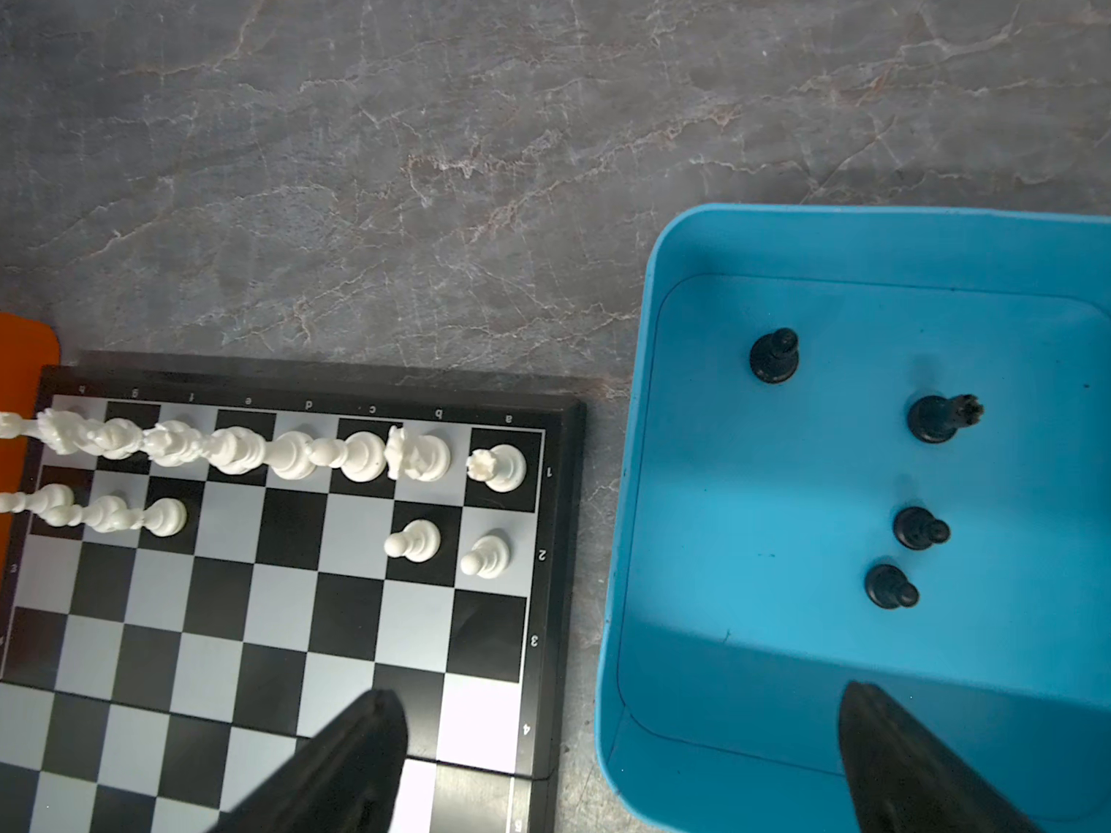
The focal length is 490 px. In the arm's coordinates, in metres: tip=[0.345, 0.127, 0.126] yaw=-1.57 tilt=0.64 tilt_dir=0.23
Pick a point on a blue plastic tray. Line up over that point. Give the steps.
Blue plastic tray: at (960, 214)
Where the gripper would land: (658, 602)
Gap right in the picture ≈ 0.098 m
Gap up in the picture ≈ 0.119 m
Picture right, in the arm's axes = (cos(yaw), sin(yaw)) = (cos(-1.57), sin(-1.57)) = (0.001, -1.000)
Picture up, in the arm's axes = (-sin(yaw), cos(yaw)) = (1.000, 0.001)
Move = gap right × picture right + gap up × picture up = 0.098 × (0.001, -1.000) + 0.119 × (1.000, 0.001) = (0.119, -0.098) m
Goal = tip + move = (0.345, 0.127) + (0.119, -0.098) = (0.464, 0.029) m
Length of the move = √(0.119² + (-0.098)²) = 0.154 m
Lined up already (within 0.02 m)? 0.154 ≥ 0.02, so no
